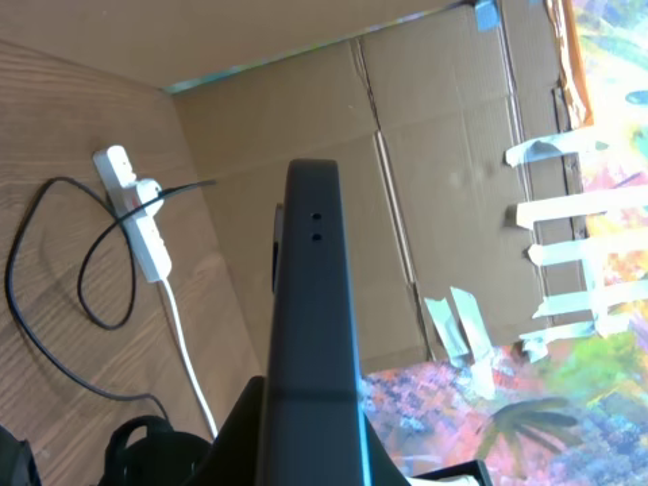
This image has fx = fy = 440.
Question: Estimate the depth separation of point (467,342) relative to point (188,103). Answer in centimetres. Tell me briefly.
Answer: The extra depth of point (467,342) over point (188,103) is 16.1 cm.

Question: How far does the camera sit from point (537,184)? Answer in centimetres. Tell me briefly.
Answer: Point (537,184) has a depth from the camera of 105.5 cm.

Question: Please tell me the depth of point (425,220) as seen from the camera. Answer in centimetres. Tell me briefly.
Answer: The distance between the lens and point (425,220) is 107.3 cm.

Question: Give the 3D distance separating point (537,184) and point (551,388). Answer in centimetres. Tell me briefly.
Answer: Point (537,184) and point (551,388) are 54.5 cm apart.

Question: How far into the scene is point (551,388), counting from the camera? Answer in centimetres. Tell me briefly.
Answer: Along the camera's viewing axis, point (551,388) is 119.8 cm out.

